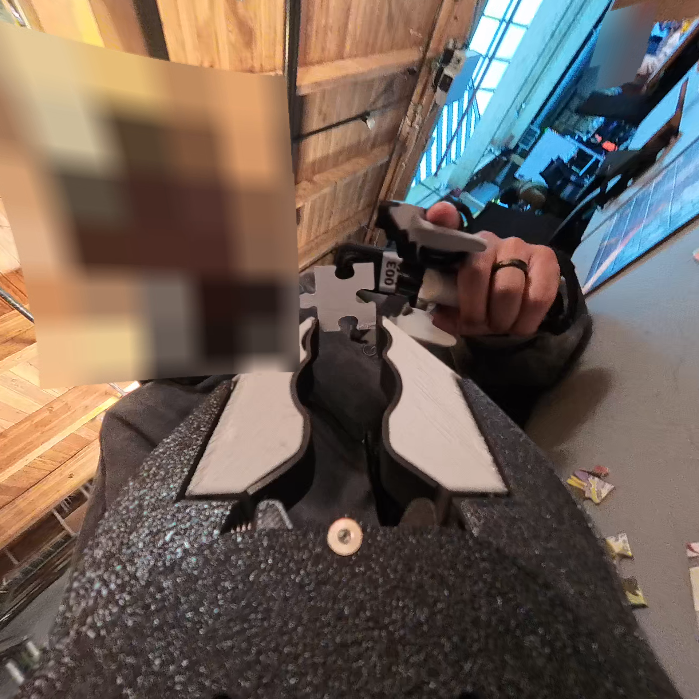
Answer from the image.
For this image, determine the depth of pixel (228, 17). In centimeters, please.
Approximately 221.3 centimeters.
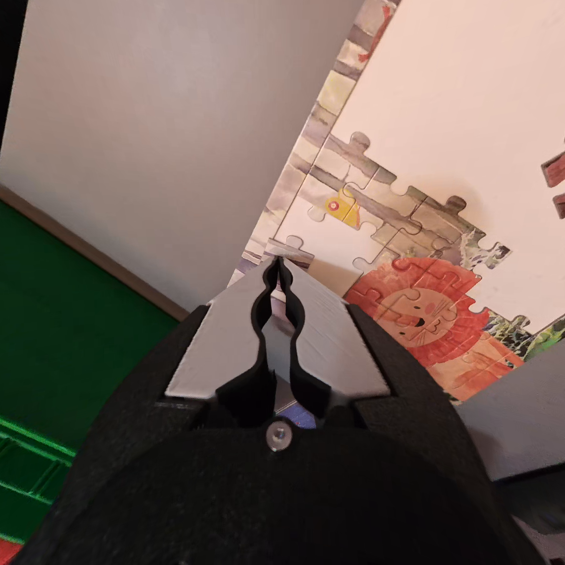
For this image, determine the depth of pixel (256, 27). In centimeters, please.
Approximately 10.5 centimeters.
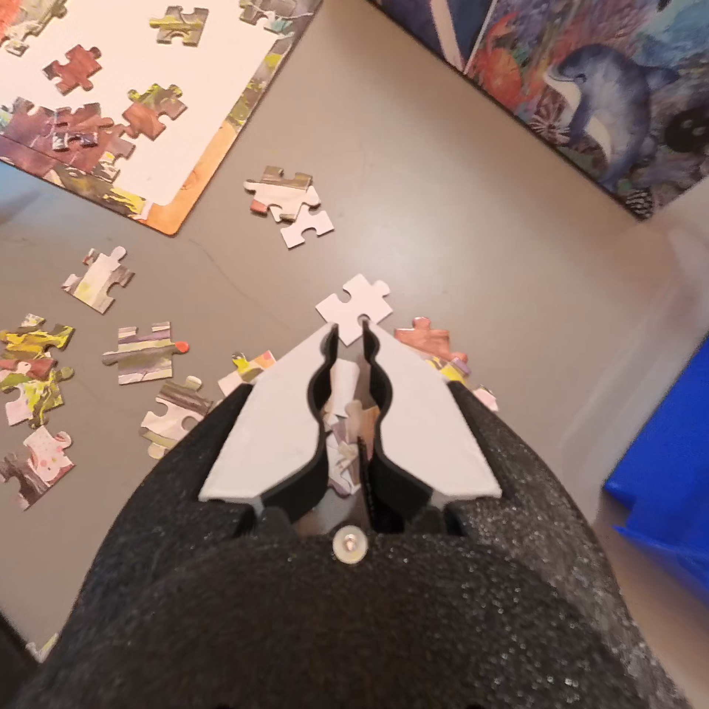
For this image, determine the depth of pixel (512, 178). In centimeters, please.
Approximately 19.0 centimeters.
